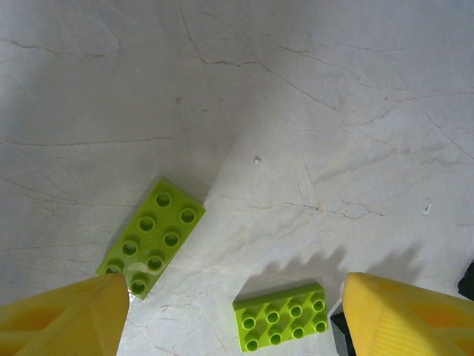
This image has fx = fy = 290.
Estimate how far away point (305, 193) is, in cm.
19.6
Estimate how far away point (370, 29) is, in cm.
18.9
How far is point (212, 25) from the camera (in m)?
0.171
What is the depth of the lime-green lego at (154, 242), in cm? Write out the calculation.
True size ≈ 3.0 cm
Edges: (129, 224), (173, 256)
Size in pixels = √((173 − 129)² + (256 − 224)²) = 54 px
Distance from the camera = focal length × true size ÷ size in pixels = 290 × 3.0 ÷ 54 = 16.1 cm
